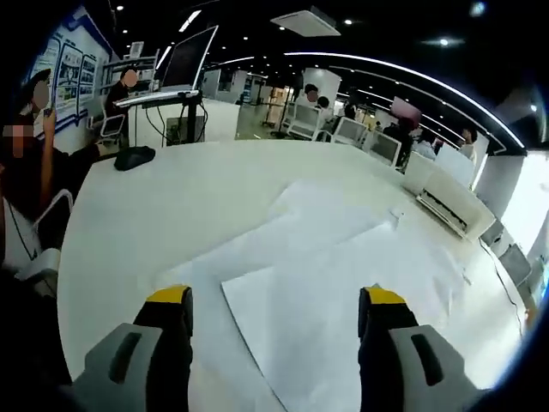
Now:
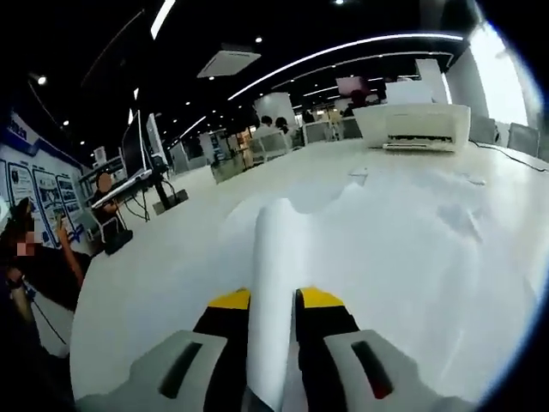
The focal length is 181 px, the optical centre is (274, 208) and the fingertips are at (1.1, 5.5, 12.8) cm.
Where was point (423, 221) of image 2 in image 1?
[422, 281]
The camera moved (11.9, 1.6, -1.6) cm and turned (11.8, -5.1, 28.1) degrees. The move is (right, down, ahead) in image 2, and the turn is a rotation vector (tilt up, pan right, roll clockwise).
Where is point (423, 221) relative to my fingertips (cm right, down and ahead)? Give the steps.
Same point in image 1: (422, 281)
Lens distortion: too large to triangulate
Depth ~ 14.5 cm
Right of the camera ~ 15.8 cm
Down from the camera ~ 1.3 cm
Offset = (right, down, depth) - fingertips = (15.8, 1.3, 14.5) - (1.1, 5.5, 12.8) = (14.7, -4.2, 1.7) cm
Between the fingers? no
